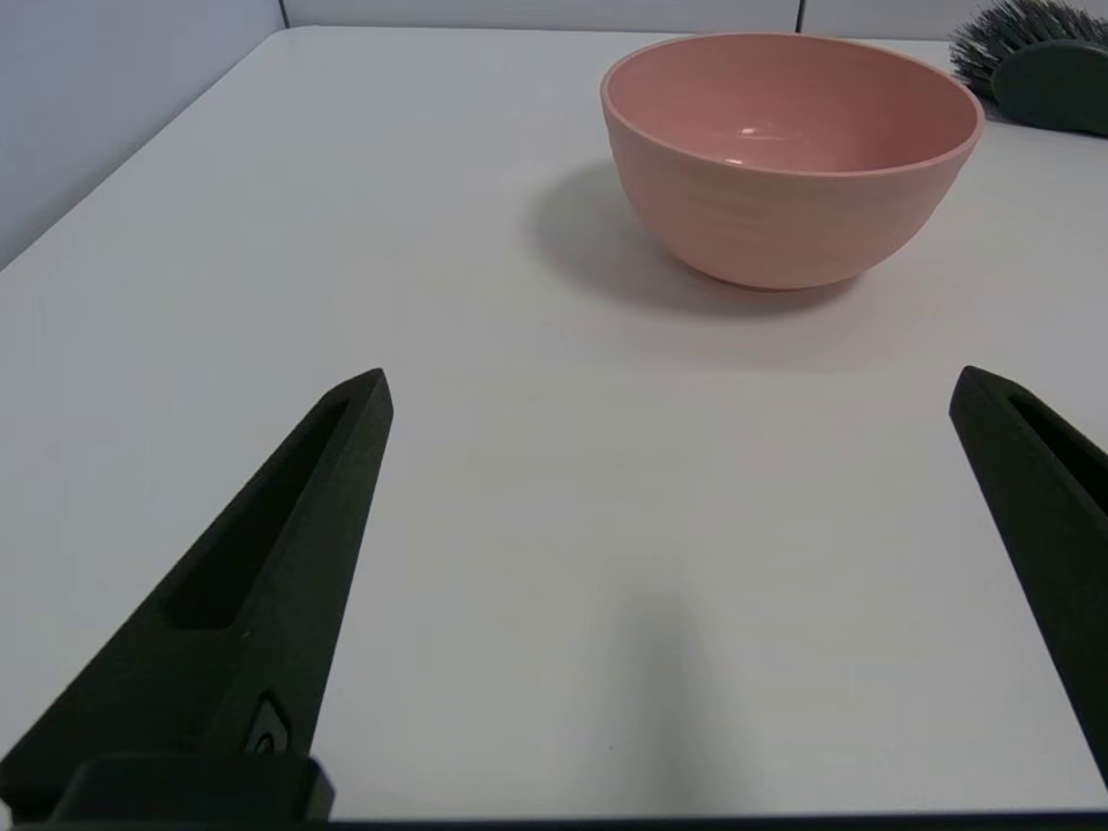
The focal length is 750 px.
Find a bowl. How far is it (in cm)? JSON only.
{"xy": [795, 136], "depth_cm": 36.0}
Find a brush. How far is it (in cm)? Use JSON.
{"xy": [1083, 73], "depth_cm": 42.7}
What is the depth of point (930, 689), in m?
0.190
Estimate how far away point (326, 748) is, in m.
0.179
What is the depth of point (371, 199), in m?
0.382
